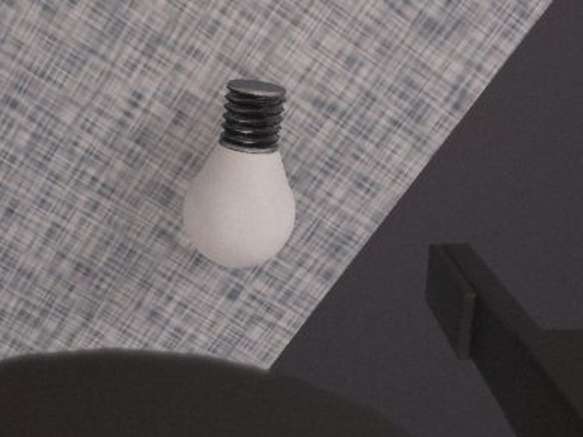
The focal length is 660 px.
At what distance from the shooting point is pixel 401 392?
35.9 centimetres

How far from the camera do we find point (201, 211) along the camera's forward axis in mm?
271

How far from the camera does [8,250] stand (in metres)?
0.318

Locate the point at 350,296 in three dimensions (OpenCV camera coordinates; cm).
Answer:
(2.9, 3.8, 33.7)

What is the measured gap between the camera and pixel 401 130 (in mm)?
307

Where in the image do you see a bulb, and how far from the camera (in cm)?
[243, 183], 26.7 cm

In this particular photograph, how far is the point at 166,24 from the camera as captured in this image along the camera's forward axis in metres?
0.283

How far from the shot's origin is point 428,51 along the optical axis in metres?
0.294

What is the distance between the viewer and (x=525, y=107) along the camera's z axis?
307 millimetres

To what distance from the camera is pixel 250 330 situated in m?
0.341
